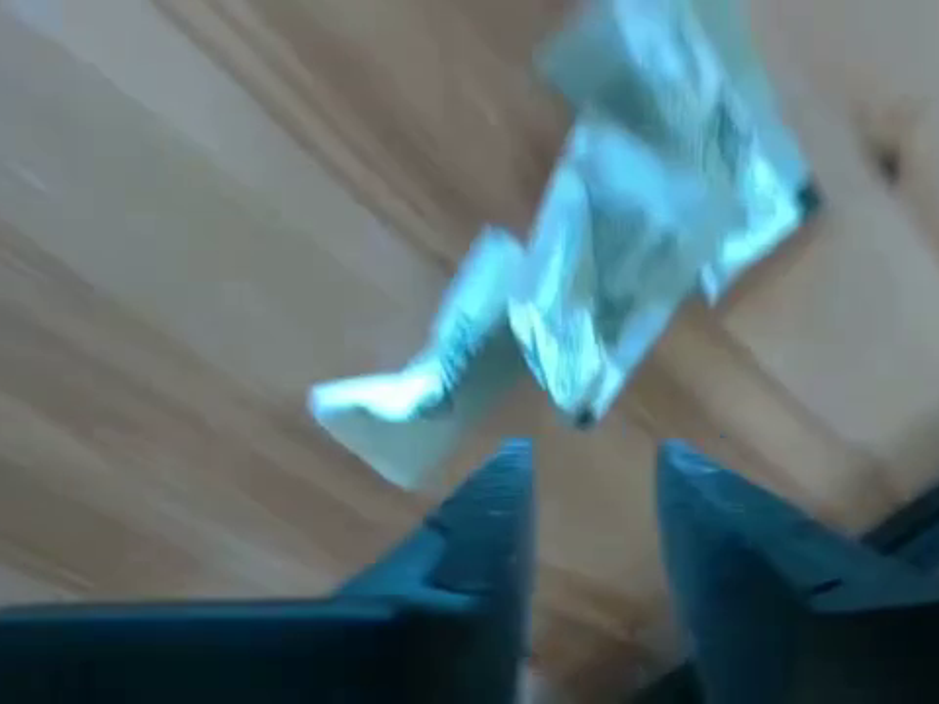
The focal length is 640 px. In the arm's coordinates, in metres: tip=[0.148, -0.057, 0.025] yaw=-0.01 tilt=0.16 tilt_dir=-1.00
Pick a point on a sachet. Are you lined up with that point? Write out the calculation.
Sachet: pixel (640, 218)
Spot straight below the gripper: (571, 348)
Offset right in the image: about 0.008 m
Offset up in the image: about 0.037 m
Image right, in the arm's axes = (cos(yaw), sin(yaw)) = (cos(-0.01), sin(-0.01)) = (1.000, -0.010)
Image up, in the arm's axes = (-sin(yaw), cos(yaw)) = (0.010, 1.000)
Move = offset right * image right + offset up * image up = 0.008 * (1.000, -0.010) + 0.037 * (0.010, 1.000) = (0.008, 0.037) m
Target = tip + move = (0.148, -0.057) + (0.008, 0.037) = (0.156, -0.020) m
Length of the move = sqrt(0.008^2 + 0.037^2) = 0.038 m
Lined up (within 0.02 m)? 0.038 >= 0.02, so no
